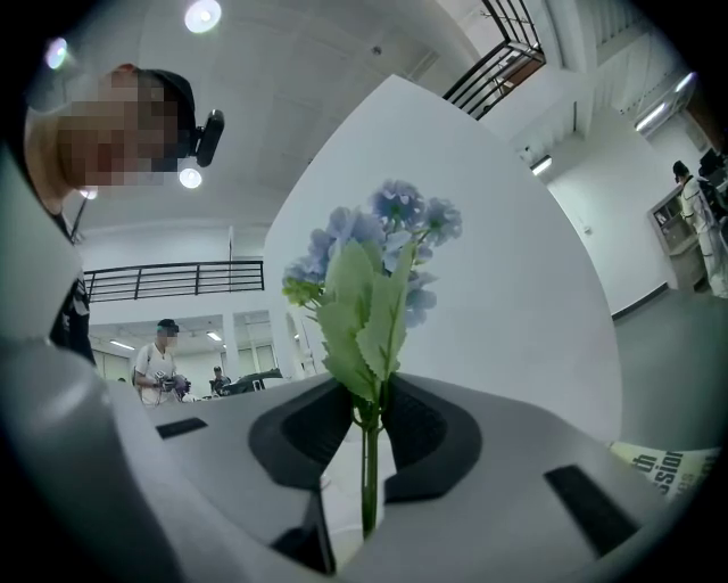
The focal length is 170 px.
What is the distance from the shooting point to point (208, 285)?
10.234ft

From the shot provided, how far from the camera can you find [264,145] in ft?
9.896

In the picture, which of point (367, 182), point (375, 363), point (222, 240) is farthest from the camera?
point (222, 240)

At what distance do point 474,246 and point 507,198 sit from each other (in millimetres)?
127

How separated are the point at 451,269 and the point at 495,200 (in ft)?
0.613

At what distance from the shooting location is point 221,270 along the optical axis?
3.376m

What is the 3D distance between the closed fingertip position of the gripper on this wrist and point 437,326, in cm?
38.0

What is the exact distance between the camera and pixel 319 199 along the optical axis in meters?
1.014

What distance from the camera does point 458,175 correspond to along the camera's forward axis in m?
0.350

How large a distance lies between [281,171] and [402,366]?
5227mm

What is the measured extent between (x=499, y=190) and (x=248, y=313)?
14.174 feet

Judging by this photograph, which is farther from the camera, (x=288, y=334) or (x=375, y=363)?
(x=288, y=334)

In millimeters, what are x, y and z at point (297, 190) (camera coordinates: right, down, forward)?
(-654, -891, 1418)

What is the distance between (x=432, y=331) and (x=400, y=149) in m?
0.586

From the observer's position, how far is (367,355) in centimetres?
8.8

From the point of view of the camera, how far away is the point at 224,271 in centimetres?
342.0

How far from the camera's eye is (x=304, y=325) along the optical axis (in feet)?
4.321

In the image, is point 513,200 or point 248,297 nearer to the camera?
point 513,200

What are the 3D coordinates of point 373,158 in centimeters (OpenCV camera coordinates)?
(2.5, -50.2, 58.5)

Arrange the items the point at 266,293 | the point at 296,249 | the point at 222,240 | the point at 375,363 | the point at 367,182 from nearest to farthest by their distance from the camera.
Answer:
the point at 375,363 → the point at 367,182 → the point at 296,249 → the point at 266,293 → the point at 222,240

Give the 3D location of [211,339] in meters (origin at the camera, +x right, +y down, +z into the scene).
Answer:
(-4.324, 1.501, 3.635)

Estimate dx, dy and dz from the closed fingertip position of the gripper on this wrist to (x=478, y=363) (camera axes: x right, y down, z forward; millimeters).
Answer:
(267, 130, 233)

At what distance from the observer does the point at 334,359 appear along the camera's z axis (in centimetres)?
9.0

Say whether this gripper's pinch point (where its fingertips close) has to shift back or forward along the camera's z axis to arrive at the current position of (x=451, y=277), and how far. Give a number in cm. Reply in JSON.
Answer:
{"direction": "forward", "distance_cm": 28.8}

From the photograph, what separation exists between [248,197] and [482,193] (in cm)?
554.6

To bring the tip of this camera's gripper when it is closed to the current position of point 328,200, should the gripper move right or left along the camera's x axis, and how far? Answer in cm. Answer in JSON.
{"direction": "left", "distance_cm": 21.6}
